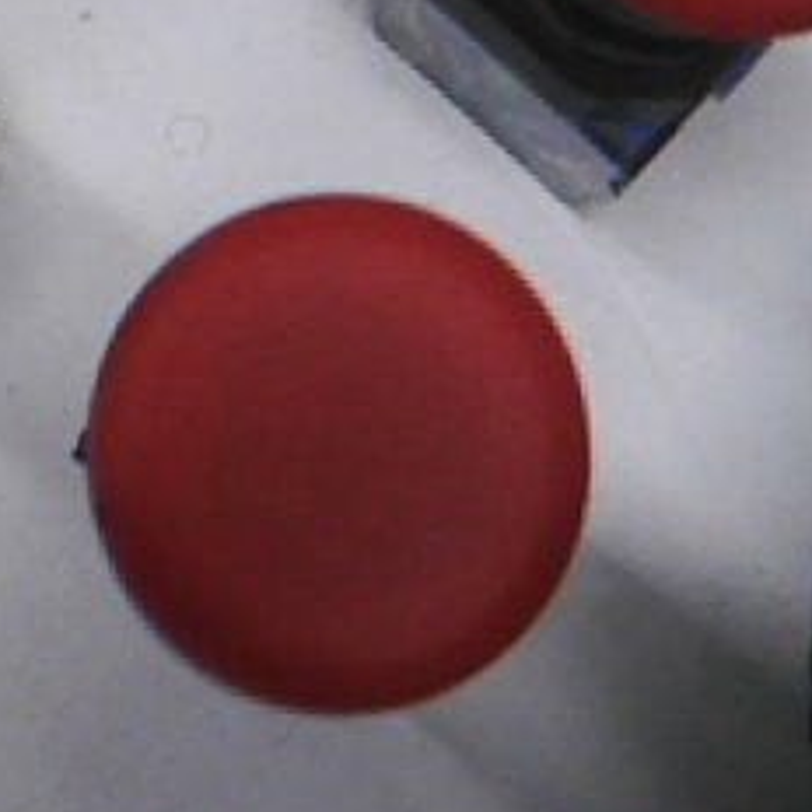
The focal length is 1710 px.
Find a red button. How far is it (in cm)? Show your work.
Pixel: (337, 449)
Opposite edges: (337, 197), (337, 708)
Span in pixels = 708 - 197 = 511 px
Actual span ≈ 3.8 cm
Depth = focal length × actual span / span in pixels = 1710 × 3.8 / 511 = 12.7 cm
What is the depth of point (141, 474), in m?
0.13
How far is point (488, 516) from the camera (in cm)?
12.8
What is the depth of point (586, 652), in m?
0.20
